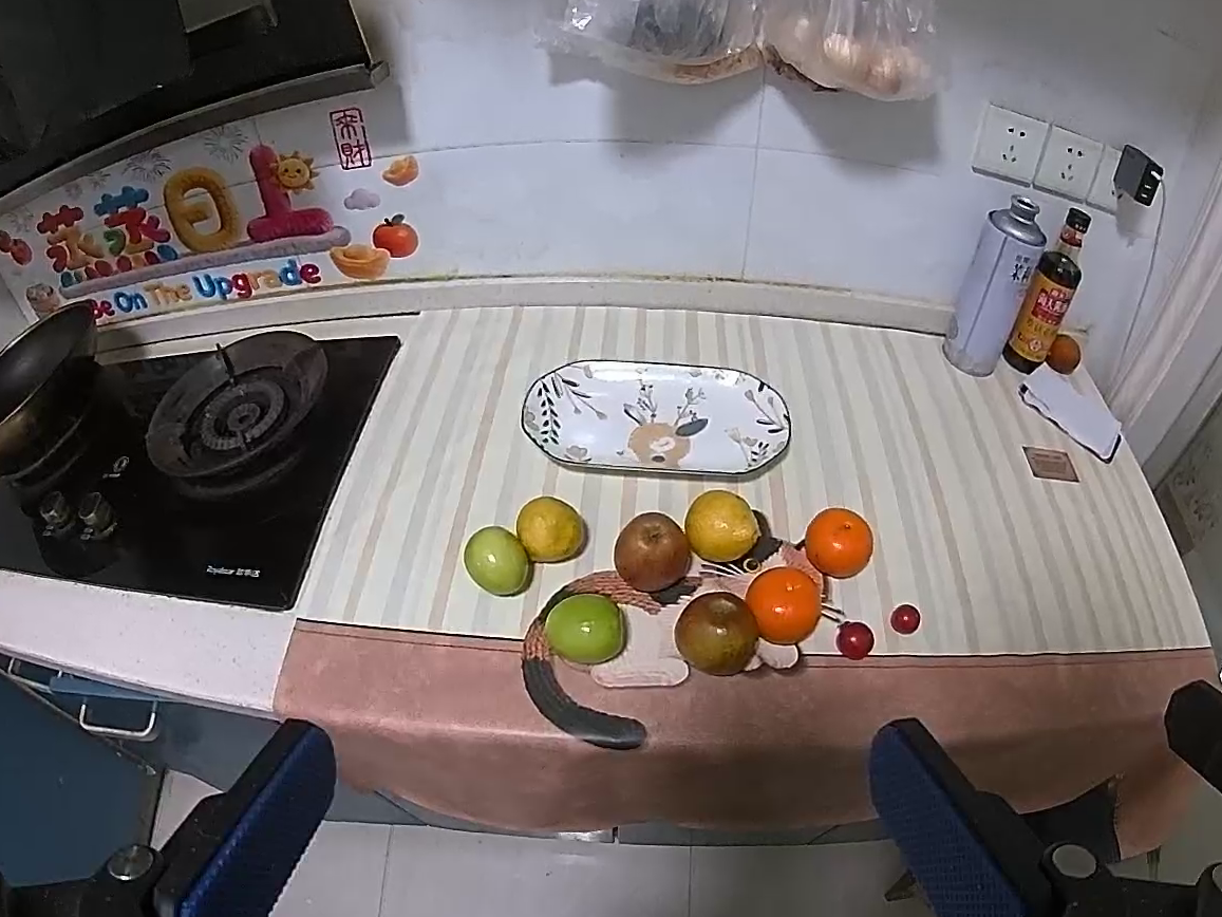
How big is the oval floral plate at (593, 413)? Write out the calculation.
Real size ≈ 28.1 cm
Opposite edges: (522, 410), (789, 425)
Size in the image = √((789 - 522)² + (425 - 410)²) = 267 px
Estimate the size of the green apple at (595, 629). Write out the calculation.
Real size ≈ 6.3 cm
Opposite edges: (545, 629), (625, 629)
Size in the image = 625 - 545 = 80 px
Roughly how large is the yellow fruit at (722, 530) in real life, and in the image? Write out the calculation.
Real size ≈ 6.4 cm
Opposite edges: (707, 491), (734, 560)
Size in the image = √((734 - 707)² + (560 - 491)²) = 74 px
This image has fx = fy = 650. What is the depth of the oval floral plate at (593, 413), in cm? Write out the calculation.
Distance = focal length × real size / size in the image = 650 × 28.1 / 267 = 68.4 cm
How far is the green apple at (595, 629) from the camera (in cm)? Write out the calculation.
Distance = focal length × real size / size in the image = 650 × 6.3 / 80 = 51.2 cm
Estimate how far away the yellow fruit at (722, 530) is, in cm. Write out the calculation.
Distance = focal length × real size / size in the image = 650 × 6.4 / 74 = 56.2 cm
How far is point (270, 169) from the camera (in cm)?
64.9
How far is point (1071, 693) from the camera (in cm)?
48.0
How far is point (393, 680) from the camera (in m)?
0.521
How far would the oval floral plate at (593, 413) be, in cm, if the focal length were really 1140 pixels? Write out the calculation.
Distance = focal length × real size / size in the image = 1140 × 28.1 / 267 = 120.0 cm
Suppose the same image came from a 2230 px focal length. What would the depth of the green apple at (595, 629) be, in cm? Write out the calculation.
Distance = focal length × real size / size in the image = 2230 × 6.3 / 80 = 175.6 cm
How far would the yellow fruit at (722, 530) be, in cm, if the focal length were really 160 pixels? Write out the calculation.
Distance = focal length × real size / size in the image = 160 × 6.4 / 74 = 13.8 cm
